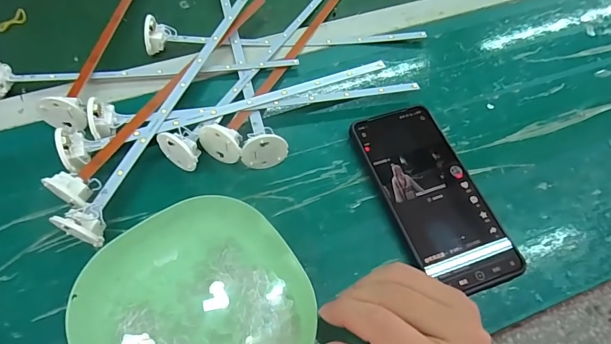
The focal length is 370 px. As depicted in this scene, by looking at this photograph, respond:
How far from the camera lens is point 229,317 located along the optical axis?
0.847 ft

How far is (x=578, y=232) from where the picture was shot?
0.310 metres

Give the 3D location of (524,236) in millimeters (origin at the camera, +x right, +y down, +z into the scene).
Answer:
(173, 52, 304)

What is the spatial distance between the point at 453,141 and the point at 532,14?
228 millimetres

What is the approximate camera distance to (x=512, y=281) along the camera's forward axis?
285 mm

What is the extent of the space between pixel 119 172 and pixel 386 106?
0.246m

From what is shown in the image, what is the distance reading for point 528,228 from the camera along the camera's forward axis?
0.309m

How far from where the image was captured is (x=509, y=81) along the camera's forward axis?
1.282 ft

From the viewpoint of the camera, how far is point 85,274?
0.796ft

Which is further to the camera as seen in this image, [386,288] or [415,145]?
[415,145]

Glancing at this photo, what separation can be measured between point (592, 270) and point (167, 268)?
0.322 meters

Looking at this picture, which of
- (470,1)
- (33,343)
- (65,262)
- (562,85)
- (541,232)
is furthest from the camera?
(470,1)

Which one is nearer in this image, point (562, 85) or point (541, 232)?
point (541, 232)

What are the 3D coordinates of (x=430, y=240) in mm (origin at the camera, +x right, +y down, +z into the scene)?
(94, 52, 289)

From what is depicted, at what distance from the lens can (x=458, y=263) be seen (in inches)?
11.06

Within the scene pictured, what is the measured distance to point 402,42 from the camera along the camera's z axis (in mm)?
418

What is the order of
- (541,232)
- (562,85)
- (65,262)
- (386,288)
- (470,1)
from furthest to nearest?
(470,1), (562,85), (541,232), (65,262), (386,288)

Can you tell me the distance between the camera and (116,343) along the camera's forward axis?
0.244 m

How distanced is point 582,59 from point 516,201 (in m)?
0.212

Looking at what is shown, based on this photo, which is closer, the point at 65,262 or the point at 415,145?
the point at 65,262

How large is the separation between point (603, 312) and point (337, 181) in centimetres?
111.8

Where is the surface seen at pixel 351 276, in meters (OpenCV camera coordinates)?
(0.033, 0.078, 0.279)

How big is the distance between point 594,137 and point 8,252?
51.3 centimetres
